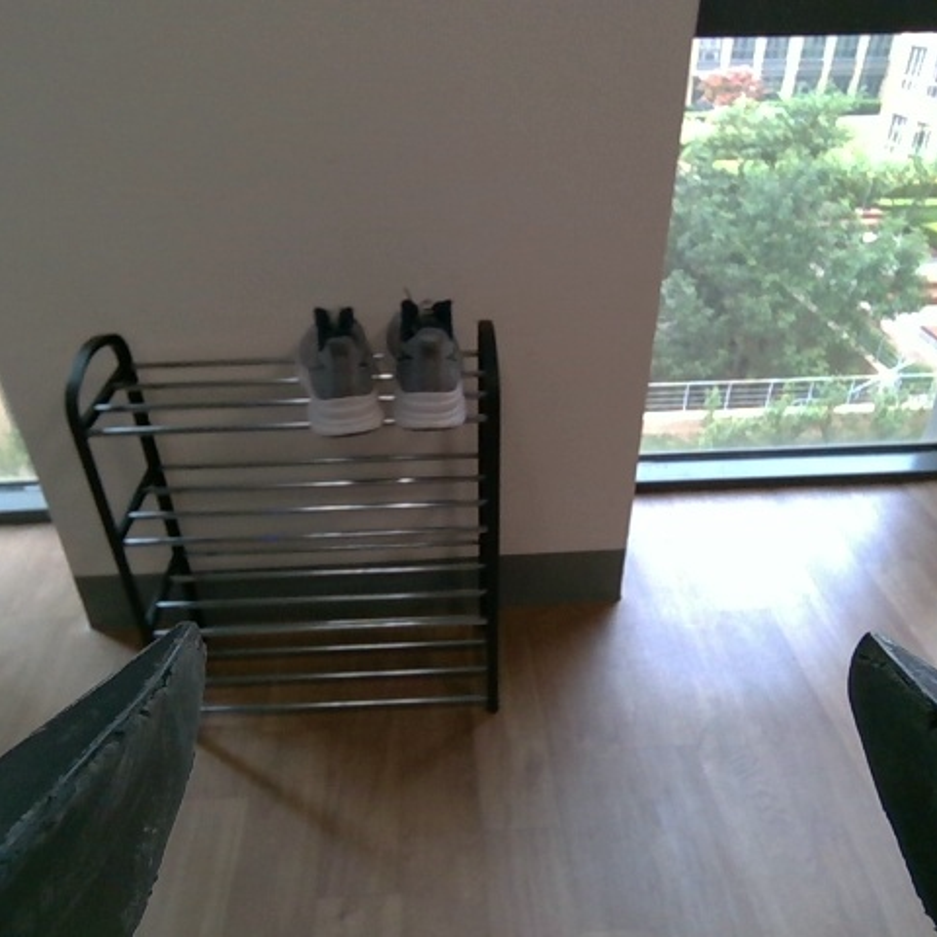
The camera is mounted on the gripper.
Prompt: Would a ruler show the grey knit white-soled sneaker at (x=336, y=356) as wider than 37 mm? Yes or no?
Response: yes

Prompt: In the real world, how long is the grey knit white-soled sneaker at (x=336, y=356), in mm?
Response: Roughly 133 mm at its longest.

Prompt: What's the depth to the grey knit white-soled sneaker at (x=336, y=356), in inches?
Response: Estimated at 31.5 in.

